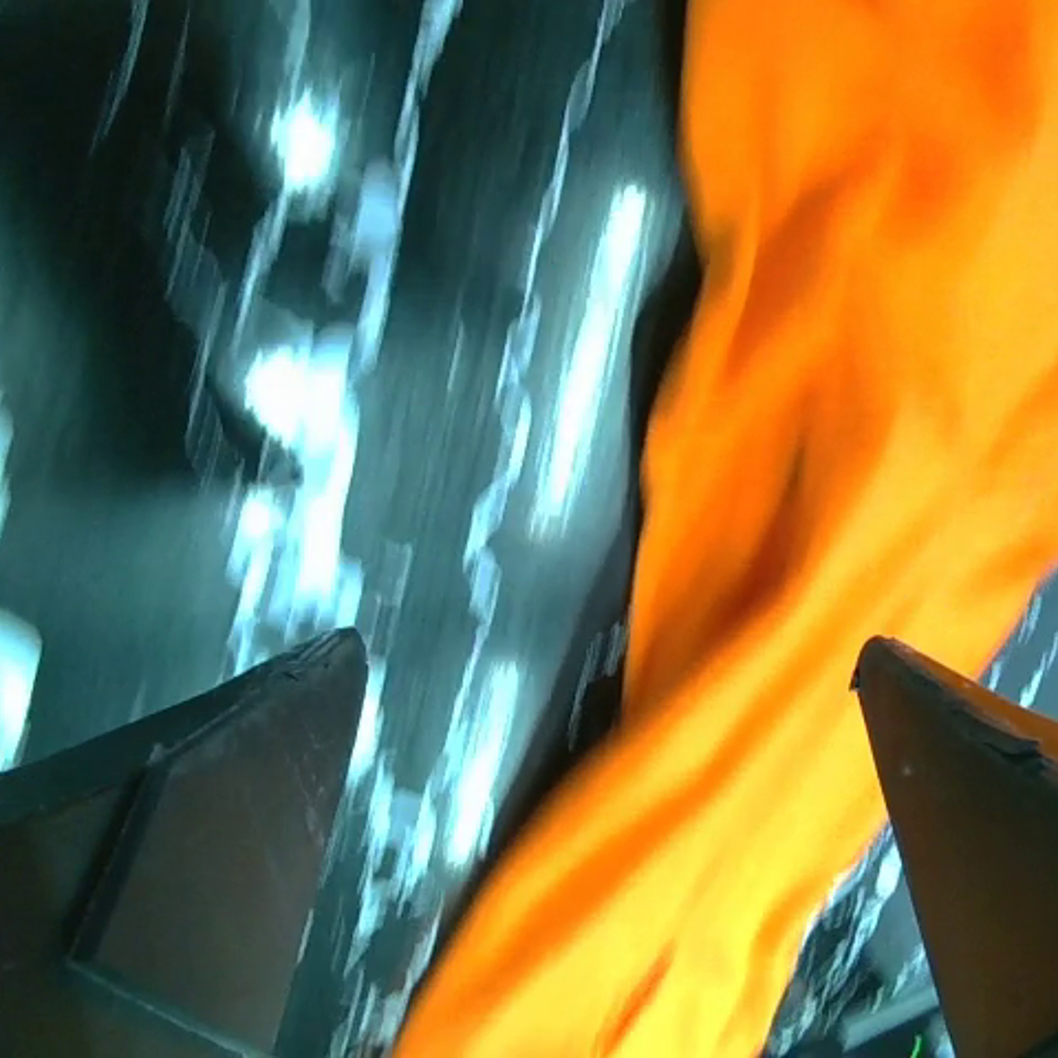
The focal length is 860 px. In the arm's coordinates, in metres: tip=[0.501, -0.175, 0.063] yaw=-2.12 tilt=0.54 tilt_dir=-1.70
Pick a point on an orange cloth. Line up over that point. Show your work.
Orange cloth: pixel (990, 219)
Where the gripper would land: (498, 494)
Offset right in the picture ≈ 0.120 m
Offset up in the picture ≈ 0.047 m
Picture right, in the arm's axes = (cos(yaw), sin(yaw)) = (cos(-2.12), sin(-2.12)) = (-0.522, -0.853)
Picture up, in the arm's axes = (-sin(yaw), cos(yaw)) = (0.853, -0.522)
Move = offset right * picture right + offset up * picture up = 0.120 * (-0.522, -0.853) + 0.047 * (0.853, -0.522) = (-0.023, -0.127) m
Target = tip + move = (0.501, -0.175) + (-0.023, -0.127) = (0.478, -0.302) m
Distance to move = sqrt((-0.023)^2 + (-0.127)^2) = 0.129 m
Lined up already (within 0.02 m)? 0.129 >= 0.02, so no
